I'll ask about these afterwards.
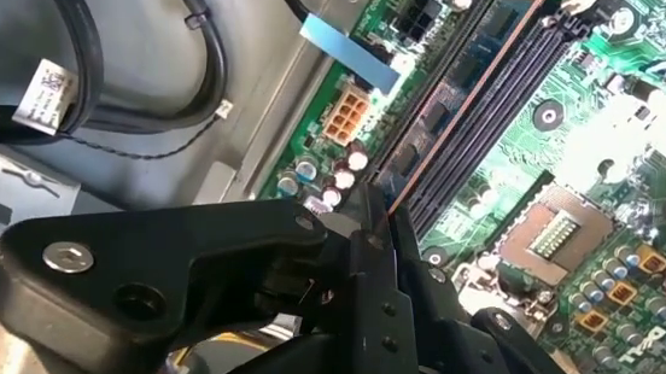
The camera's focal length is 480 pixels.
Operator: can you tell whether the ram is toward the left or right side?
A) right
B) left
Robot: A
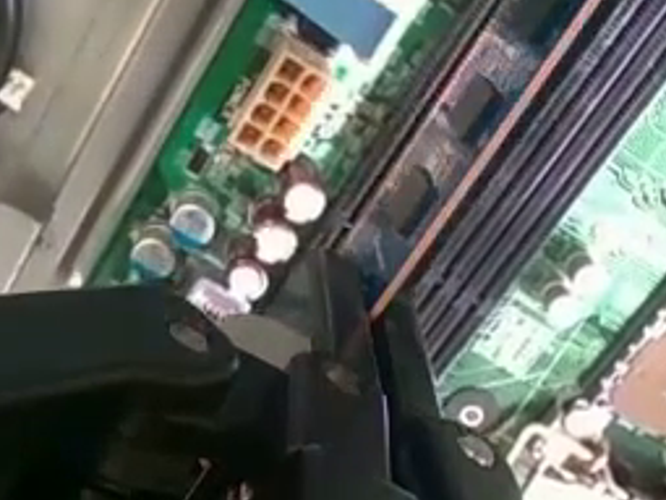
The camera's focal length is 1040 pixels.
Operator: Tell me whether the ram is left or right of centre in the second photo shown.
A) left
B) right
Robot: B
